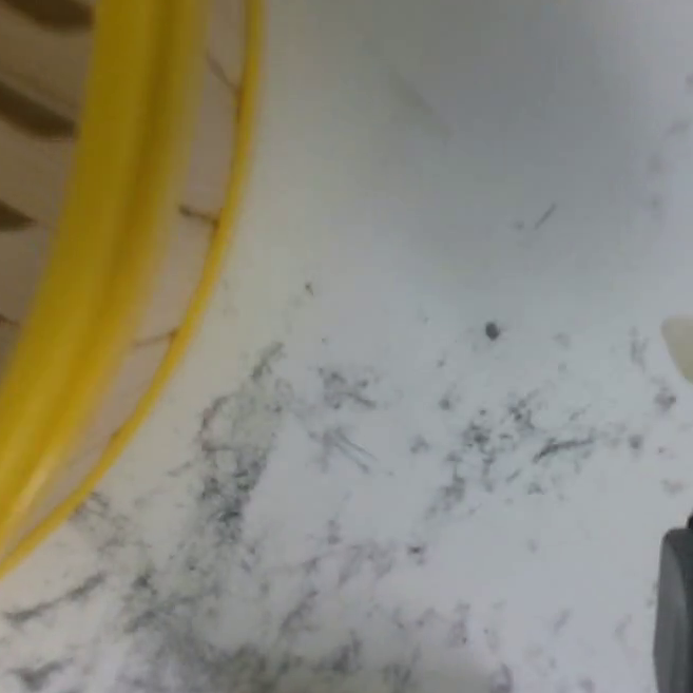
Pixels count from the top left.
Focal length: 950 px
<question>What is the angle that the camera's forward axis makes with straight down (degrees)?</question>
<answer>7 deg.</answer>
